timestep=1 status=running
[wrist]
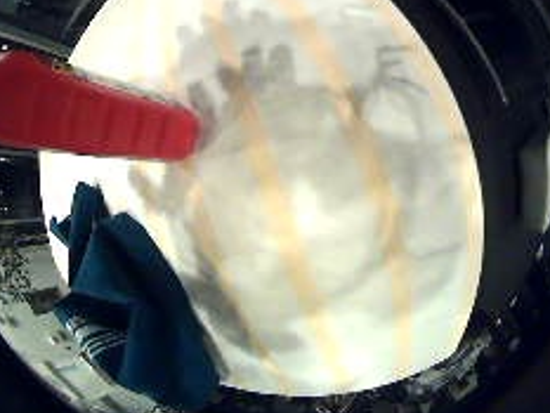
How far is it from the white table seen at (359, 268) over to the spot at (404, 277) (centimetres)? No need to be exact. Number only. 4
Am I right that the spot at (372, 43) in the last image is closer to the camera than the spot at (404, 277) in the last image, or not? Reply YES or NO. YES
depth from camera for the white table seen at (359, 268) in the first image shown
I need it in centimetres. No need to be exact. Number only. 12
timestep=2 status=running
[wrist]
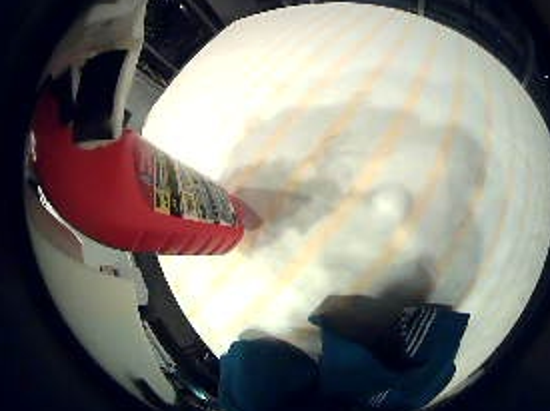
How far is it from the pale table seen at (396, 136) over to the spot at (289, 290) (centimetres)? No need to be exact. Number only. 22
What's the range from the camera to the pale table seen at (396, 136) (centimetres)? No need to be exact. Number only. 12
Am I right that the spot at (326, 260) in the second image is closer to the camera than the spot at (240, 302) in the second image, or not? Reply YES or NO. YES
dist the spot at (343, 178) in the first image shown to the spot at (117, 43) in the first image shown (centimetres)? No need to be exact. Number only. 39
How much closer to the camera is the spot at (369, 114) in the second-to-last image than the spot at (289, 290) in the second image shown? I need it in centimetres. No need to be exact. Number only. 7
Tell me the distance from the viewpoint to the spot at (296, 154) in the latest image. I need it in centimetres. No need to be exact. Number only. 18
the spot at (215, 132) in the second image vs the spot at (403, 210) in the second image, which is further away spot at (215, 132) in the second image
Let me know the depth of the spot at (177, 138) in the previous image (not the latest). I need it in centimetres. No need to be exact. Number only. 10
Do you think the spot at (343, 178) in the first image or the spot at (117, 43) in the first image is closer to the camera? spot at (343, 178) in the first image
